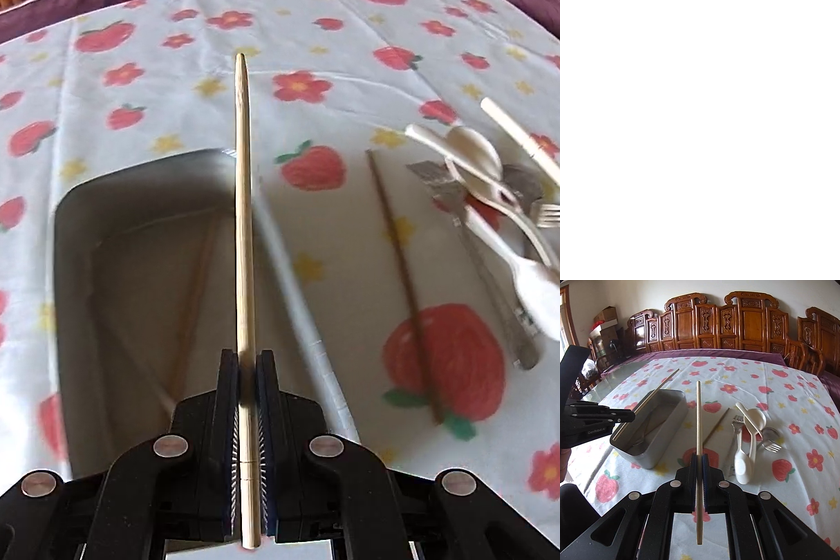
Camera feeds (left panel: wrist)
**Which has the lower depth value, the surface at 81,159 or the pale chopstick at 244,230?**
The pale chopstick at 244,230

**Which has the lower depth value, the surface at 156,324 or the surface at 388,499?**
The surface at 388,499

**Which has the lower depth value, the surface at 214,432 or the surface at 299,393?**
The surface at 214,432

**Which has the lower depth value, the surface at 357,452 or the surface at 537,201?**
The surface at 357,452

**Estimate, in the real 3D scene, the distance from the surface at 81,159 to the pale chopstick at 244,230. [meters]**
0.247 m

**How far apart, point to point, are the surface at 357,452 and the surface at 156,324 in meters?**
0.189 m

